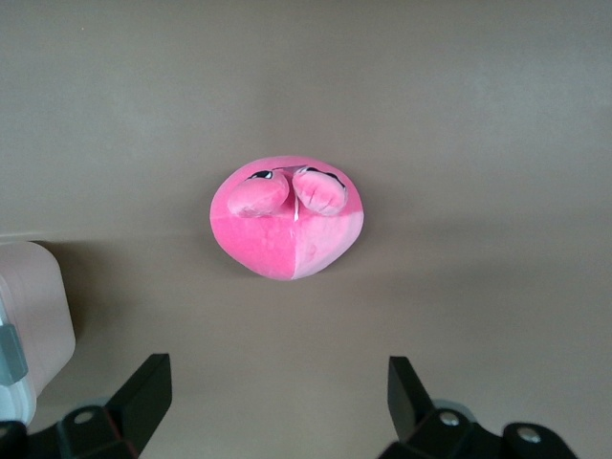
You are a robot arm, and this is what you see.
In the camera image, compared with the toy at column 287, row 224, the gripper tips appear lower.
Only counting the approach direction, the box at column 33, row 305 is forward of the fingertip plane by 27.7 cm.
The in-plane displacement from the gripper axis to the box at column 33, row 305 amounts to 31.9 cm to the left and 6.3 cm down.
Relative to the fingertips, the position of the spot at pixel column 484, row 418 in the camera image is lower.
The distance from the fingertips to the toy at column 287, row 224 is 22.3 cm.
